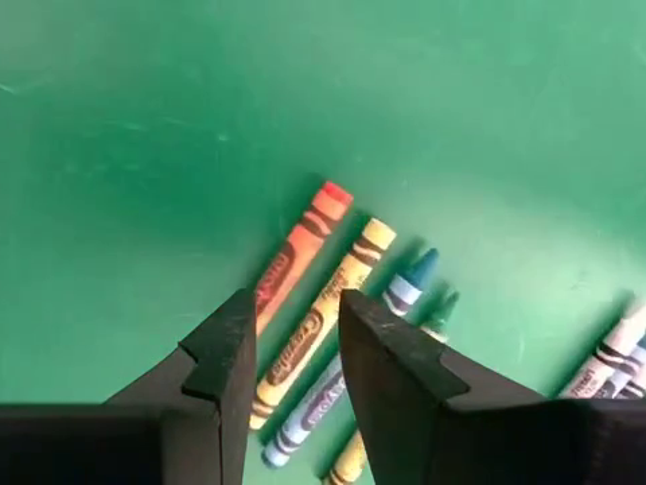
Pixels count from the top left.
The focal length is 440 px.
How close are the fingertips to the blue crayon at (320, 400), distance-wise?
around 5.0 centimeters
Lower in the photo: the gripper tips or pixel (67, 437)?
pixel (67, 437)
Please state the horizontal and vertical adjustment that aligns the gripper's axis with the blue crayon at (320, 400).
right: 0.8 centimeters, down: 4.5 centimeters
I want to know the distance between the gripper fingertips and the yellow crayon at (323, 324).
around 2.5 centimeters
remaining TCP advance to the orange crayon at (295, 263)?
around 1.9 centimeters
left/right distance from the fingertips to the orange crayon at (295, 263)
left: 0.2 centimeters
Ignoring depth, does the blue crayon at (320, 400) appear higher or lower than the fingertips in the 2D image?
lower
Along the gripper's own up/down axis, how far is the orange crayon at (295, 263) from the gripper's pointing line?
up: 0.5 centimeters
